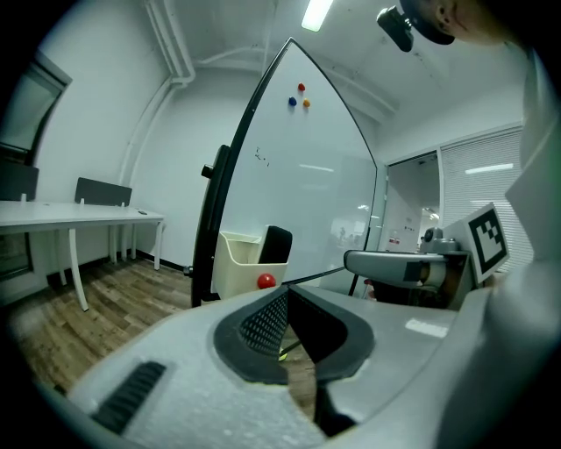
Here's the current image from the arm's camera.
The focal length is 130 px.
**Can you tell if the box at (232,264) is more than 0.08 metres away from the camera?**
Yes.

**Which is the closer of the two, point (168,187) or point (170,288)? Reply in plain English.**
Point (170,288) is nearer the lens.

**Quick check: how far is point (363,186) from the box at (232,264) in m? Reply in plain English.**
Roughly 0.916 metres in a straight line.

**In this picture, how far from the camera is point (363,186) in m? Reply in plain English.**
Depth: 0.796 metres.

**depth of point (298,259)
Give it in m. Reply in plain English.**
It's about 0.436 metres away.

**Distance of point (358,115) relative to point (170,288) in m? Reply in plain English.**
The distance is about 4.042 metres.

